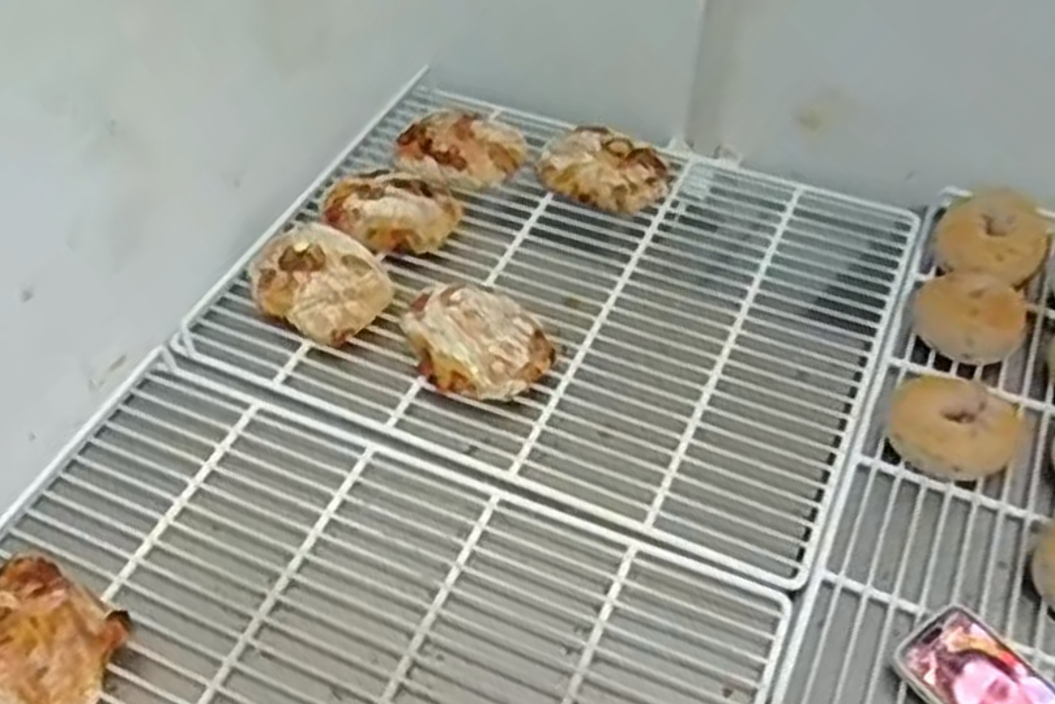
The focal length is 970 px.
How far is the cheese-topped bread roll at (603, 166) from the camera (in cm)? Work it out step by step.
Edges: (543, 150), (665, 195)
Physical span ≈ 14.2 cm
Apparent span = sqrt((665 - 543)^2 + (195 - 150)^2) = 130 px
Distance from the camera = focal length * physical span / apparent span = 970 * 14.2 / 130 = 106.0 cm
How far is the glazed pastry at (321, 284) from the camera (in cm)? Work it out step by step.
Edges: (263, 247), (381, 313)
Physical span ≈ 13.3 cm
Apparent span = sqrt((381 - 263)^2 + (313 - 247)^2) = 135 px
Distance from the camera = focal length * physical span / apparent span = 970 * 13.3 / 135 = 95.6 cm
